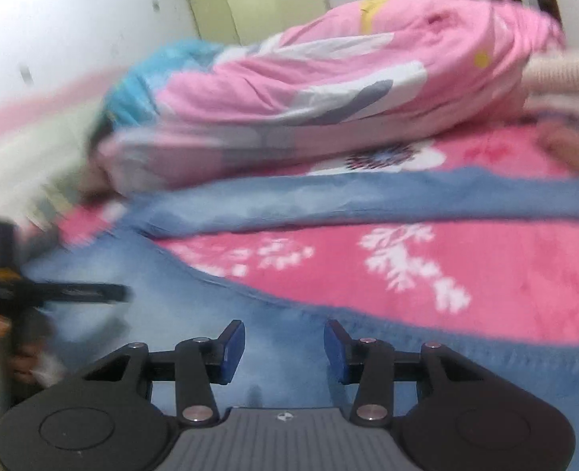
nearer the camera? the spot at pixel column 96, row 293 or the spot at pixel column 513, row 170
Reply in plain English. Comparing the spot at pixel column 96, row 293 with the spot at pixel column 513, row 170, the nearer to the camera is the spot at pixel column 96, row 293.
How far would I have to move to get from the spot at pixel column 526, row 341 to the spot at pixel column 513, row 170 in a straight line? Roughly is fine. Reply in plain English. The segment joining the spot at pixel column 526, row 341 and the spot at pixel column 513, row 170 has a length of 348 millimetres.
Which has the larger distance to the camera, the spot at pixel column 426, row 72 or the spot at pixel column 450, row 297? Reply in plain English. Between the spot at pixel column 426, row 72 and the spot at pixel column 450, row 297, the one lying at greater depth is the spot at pixel column 426, row 72.
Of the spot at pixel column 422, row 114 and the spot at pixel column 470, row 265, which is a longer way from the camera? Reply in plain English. Between the spot at pixel column 422, row 114 and the spot at pixel column 470, row 265, the one lying at greater depth is the spot at pixel column 422, row 114.
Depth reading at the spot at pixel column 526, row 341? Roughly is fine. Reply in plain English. Looking through the camera, the spot at pixel column 526, row 341 is about 141 millimetres away.
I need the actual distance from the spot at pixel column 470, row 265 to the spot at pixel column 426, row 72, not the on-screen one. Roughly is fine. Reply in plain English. Going straight from the spot at pixel column 470, row 265 to the spot at pixel column 426, row 72 covers 412 millimetres.
